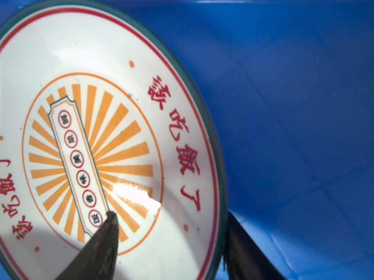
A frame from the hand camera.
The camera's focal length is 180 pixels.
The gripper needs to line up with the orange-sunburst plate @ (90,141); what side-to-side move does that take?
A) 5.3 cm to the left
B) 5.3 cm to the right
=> A
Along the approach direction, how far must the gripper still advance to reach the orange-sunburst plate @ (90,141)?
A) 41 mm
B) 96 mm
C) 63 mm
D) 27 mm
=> A
